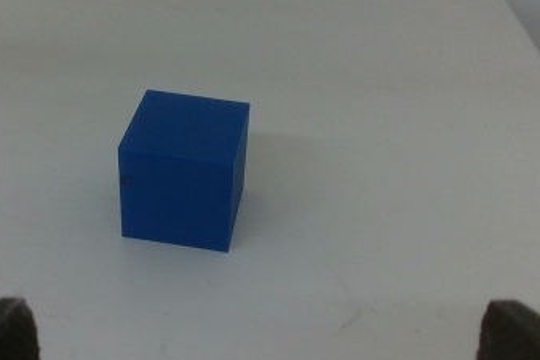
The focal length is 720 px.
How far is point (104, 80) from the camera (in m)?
0.45
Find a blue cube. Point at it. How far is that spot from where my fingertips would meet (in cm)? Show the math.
Where the fingertips would meet: at (257, 354), depth ~ 11.9 cm
Blue cube: at (181, 168), depth ~ 30.0 cm
Ahead = object depth - fingertip depth = 30.0 - 11.9 = 18.1 cm
Right of the fingertips ~ -2.1 cm
Down from the fingertips ~ -2.8 cm
Straight-line distance = sqrt(ahead**2 + right**2 + down**2) = sqrt(18.1**2 + (-2.1)**2 + (-2.8)**2) = 18.4 cm
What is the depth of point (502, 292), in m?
0.31
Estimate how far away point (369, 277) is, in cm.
31.6
